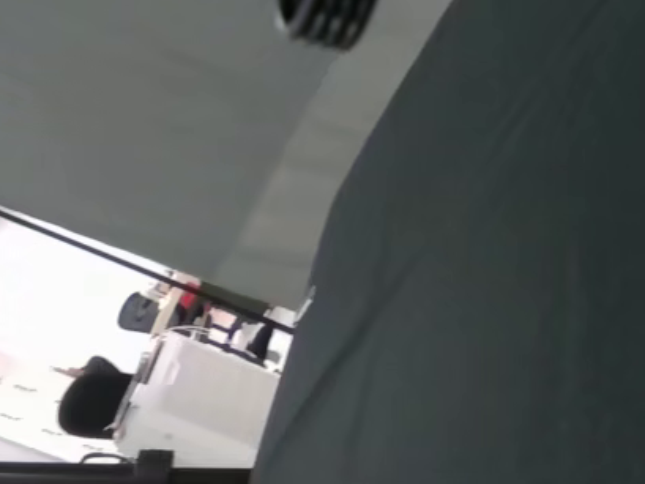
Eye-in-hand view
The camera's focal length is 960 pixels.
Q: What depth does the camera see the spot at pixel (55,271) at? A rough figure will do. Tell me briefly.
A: That's 6.6 m.
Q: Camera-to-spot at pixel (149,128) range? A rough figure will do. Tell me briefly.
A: 2.1 m, roughly.
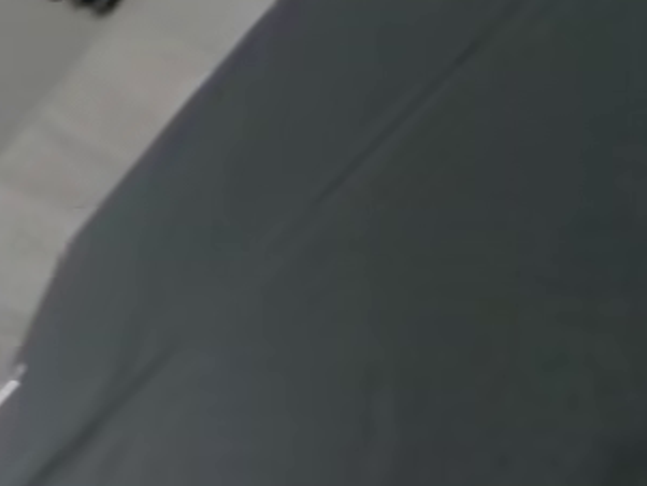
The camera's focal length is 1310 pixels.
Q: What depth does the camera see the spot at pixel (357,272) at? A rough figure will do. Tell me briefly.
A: That's 0.5 m.
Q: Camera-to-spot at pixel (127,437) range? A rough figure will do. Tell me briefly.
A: 0.6 m, roughly.
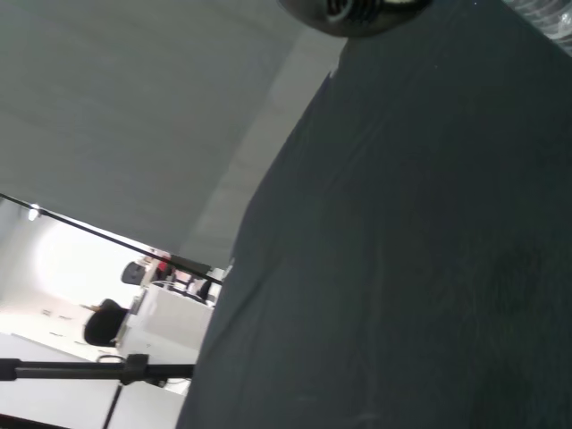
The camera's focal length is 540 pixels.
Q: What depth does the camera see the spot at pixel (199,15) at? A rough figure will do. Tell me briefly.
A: That's 1.6 m.
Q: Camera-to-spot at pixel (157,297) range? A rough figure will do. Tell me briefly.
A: 2.6 m, roughly.
